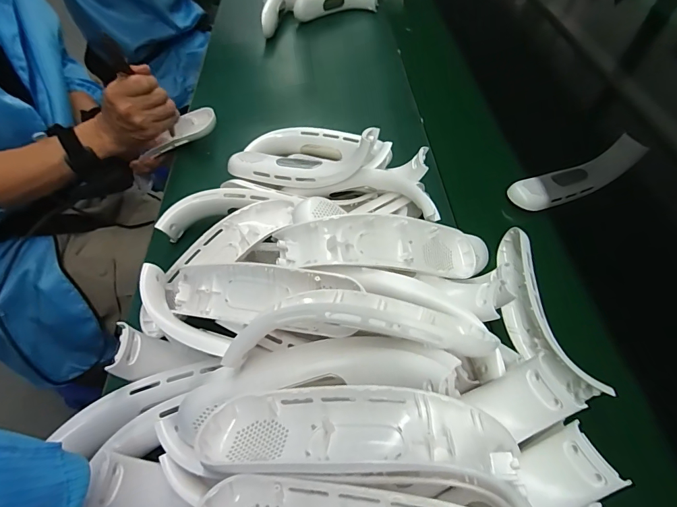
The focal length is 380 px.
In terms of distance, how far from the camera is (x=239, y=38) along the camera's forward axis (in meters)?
0.802

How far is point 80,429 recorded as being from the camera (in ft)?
0.992

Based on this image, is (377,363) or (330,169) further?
(330,169)

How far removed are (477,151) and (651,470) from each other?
978 millimetres

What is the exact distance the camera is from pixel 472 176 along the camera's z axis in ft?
4.216

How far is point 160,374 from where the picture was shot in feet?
1.065

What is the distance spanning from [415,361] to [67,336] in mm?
683

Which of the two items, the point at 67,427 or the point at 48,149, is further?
the point at 48,149

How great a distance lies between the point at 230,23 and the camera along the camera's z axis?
2.740 ft

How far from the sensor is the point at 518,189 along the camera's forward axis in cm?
53.1

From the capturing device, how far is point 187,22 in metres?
1.137

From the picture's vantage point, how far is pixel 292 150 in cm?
55.1

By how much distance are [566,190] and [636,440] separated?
2.119 ft

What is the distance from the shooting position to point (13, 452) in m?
0.199

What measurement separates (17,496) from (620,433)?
41.38 inches

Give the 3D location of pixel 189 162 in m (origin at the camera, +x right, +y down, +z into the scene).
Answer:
(-0.227, -0.139, 0.581)

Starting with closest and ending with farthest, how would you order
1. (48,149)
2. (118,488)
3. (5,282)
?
(118,488)
(48,149)
(5,282)

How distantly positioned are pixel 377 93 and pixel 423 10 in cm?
62.2

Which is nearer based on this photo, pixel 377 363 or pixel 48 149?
pixel 377 363

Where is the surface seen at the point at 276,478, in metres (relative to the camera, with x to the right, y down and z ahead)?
(-0.035, 0.126, 0.214)

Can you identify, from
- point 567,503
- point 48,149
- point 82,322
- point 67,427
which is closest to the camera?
point 567,503

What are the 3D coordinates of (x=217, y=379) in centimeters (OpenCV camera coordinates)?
(-9.2, 9.6, 29.1)

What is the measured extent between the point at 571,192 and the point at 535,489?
1.409 ft
